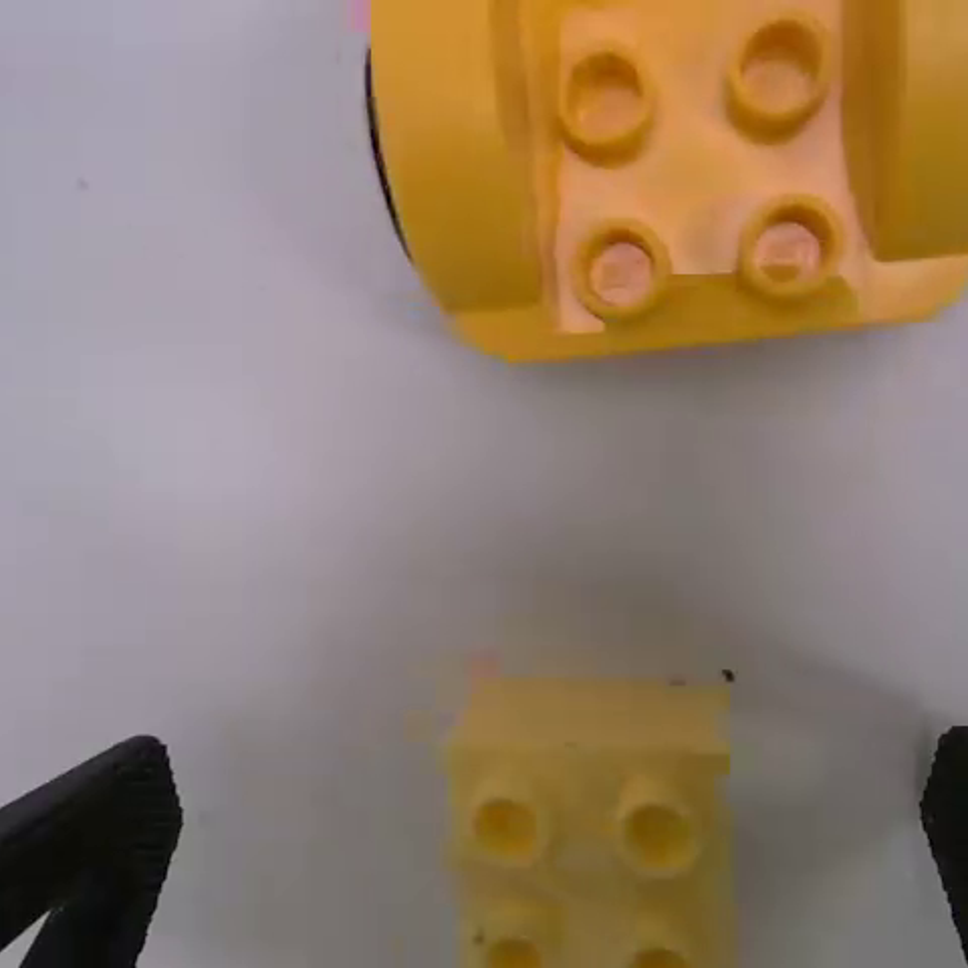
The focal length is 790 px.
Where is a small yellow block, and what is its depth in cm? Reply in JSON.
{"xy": [583, 797], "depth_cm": 8.6}
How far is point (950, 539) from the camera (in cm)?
9.6
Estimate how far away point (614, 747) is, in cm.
8.5
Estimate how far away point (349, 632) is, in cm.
11.1
